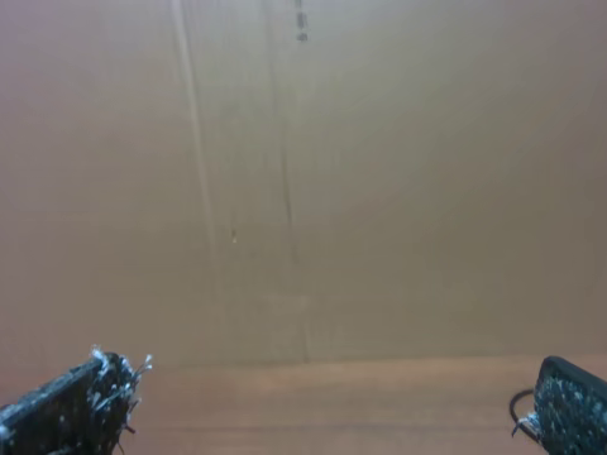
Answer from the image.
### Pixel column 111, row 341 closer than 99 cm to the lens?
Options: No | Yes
Yes

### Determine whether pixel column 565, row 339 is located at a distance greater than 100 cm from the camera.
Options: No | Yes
No

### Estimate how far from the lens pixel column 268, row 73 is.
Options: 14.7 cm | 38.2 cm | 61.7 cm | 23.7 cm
61.7 cm

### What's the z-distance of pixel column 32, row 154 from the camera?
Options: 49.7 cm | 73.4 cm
73.4 cm

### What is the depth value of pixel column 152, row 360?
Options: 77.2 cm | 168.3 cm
77.2 cm

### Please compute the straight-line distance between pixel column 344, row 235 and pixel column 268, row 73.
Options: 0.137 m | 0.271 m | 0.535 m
0.271 m

